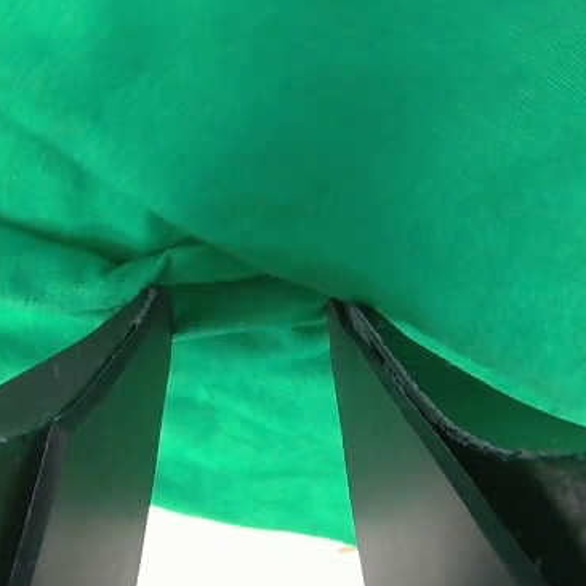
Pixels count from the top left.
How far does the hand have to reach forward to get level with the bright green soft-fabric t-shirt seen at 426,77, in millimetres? 14
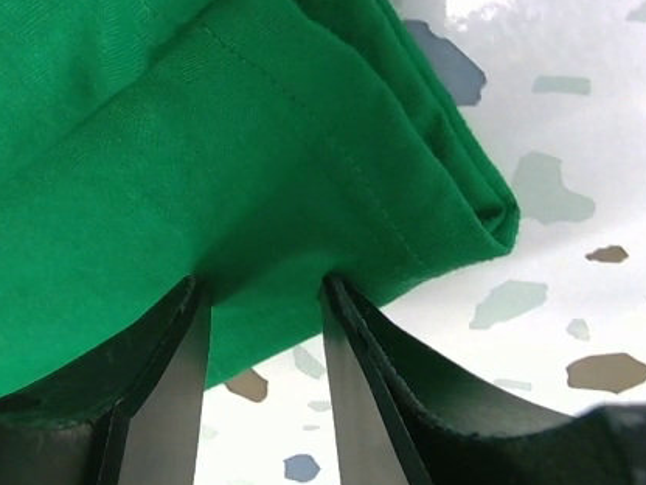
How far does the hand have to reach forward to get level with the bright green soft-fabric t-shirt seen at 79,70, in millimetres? 19
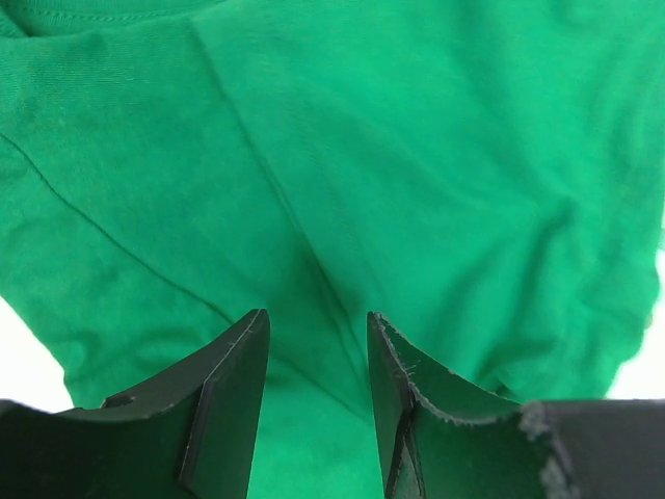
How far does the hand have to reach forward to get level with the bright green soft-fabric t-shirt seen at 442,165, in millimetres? 43
